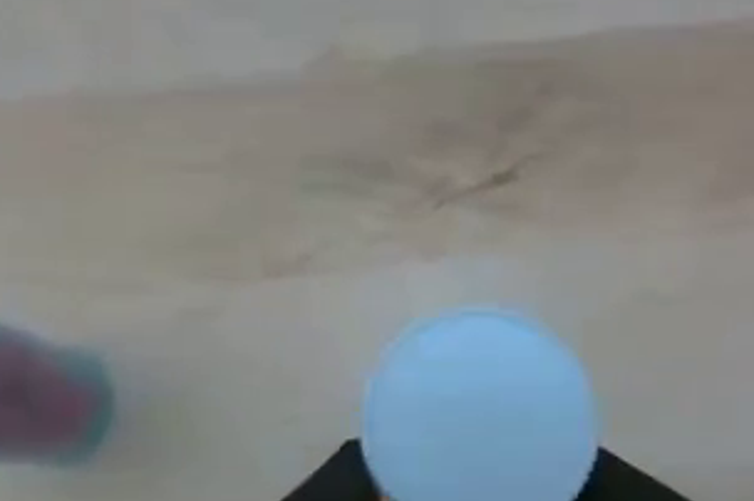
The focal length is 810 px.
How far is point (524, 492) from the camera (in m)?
0.08
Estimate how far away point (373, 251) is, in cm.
15.6
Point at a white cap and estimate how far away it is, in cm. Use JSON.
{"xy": [482, 417], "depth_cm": 8.5}
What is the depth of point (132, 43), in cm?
16.4
